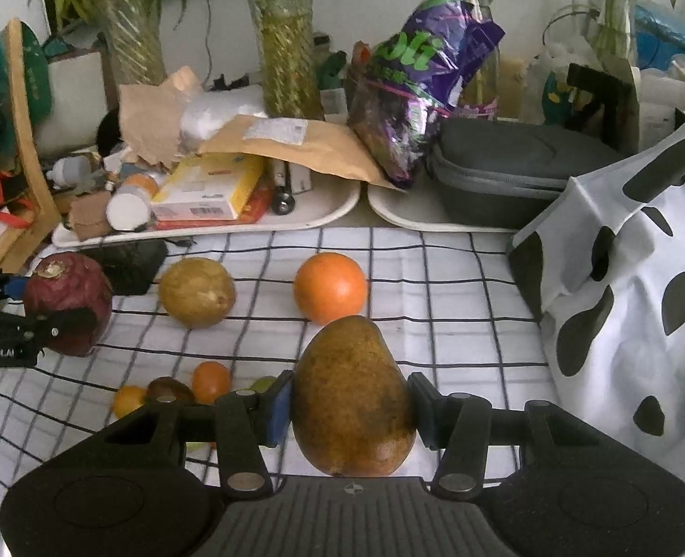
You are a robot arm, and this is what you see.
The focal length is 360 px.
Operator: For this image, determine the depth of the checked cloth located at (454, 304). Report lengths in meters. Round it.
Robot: 0.26m
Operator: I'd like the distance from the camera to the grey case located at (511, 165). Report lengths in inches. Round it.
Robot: 10in
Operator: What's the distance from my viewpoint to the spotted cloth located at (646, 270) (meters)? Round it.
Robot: 0.17m
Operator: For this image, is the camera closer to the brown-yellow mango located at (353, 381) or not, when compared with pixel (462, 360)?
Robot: yep
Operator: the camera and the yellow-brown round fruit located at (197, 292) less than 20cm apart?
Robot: nope
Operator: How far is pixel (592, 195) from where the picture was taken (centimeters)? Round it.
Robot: 21cm
